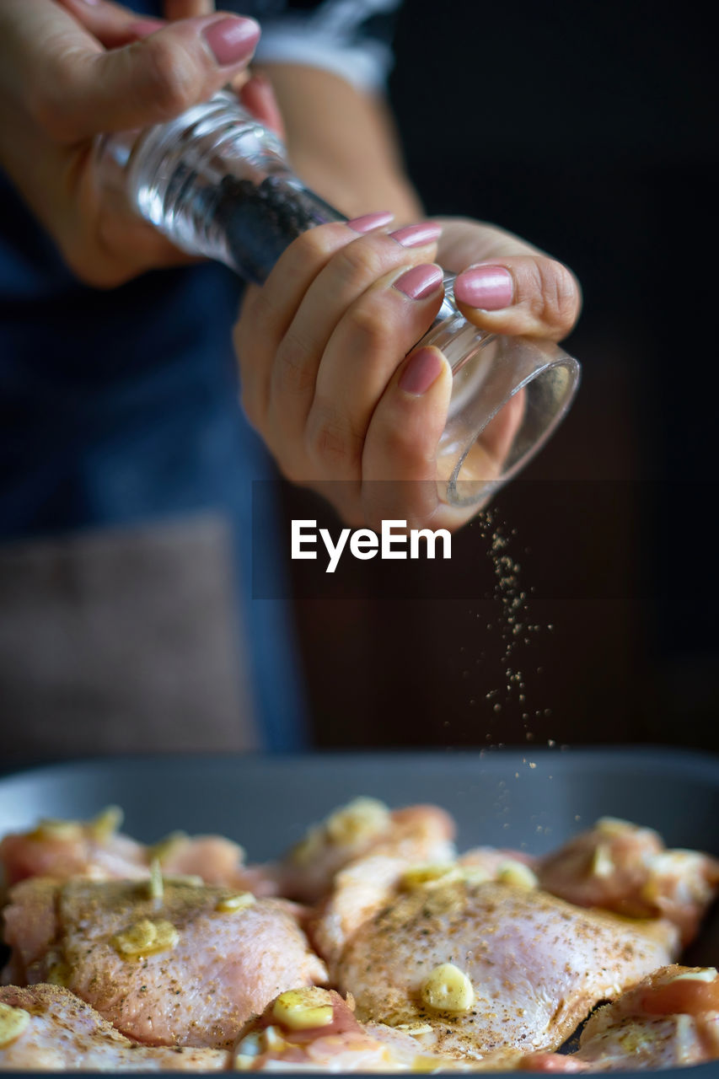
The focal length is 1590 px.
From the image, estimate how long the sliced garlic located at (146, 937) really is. 20 millimeters
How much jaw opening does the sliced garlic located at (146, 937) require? 11 millimeters
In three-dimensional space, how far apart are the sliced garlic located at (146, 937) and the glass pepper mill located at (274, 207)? 225 millimeters
